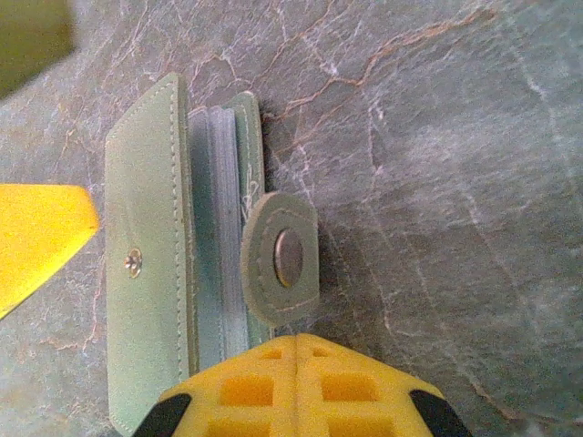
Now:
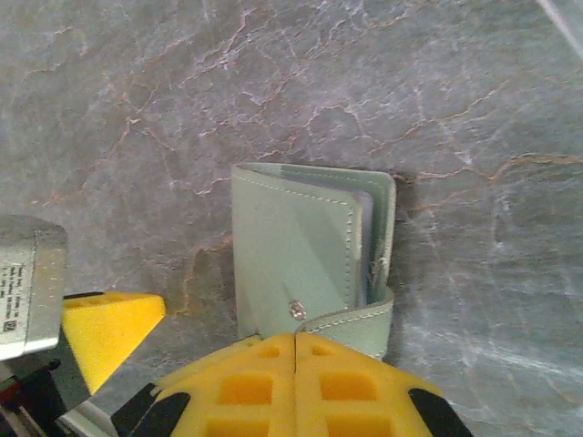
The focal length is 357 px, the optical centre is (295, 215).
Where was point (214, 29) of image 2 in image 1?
[126, 22]
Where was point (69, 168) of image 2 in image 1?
hidden
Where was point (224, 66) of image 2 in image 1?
[132, 53]
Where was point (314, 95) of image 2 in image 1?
[196, 52]
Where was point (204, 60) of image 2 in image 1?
[119, 54]
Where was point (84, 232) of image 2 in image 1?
hidden
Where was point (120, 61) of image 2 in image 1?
[66, 79]
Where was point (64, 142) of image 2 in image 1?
[27, 171]
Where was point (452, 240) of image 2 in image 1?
[326, 179]
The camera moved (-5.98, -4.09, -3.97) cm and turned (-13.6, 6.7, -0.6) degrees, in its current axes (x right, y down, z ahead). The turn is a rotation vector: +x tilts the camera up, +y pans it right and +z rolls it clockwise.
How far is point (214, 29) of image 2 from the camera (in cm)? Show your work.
Match in image 1: (126, 22)
Lens distortion: small
Without the rotation = (126, 22) rotated by (13.6, -6.7, 0.6) degrees = (35, -131)
Parallax in x = 35 - 214 = -179 px
Pixels from centre = 35 - 295 = -260 px
Depth = (focal length × move right - pixels from centre × move ahead) / parallax = (357 × (-5.98) - (-260) × (-3.97)) / (-179) = (-2134.86 - 1032.2) / (-179) = -3167.06 / (-179) = 17.7 cm
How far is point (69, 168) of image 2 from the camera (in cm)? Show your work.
Match in image 1: hidden, so can't triangulate
Depth by eye ≈ 27.3 cm
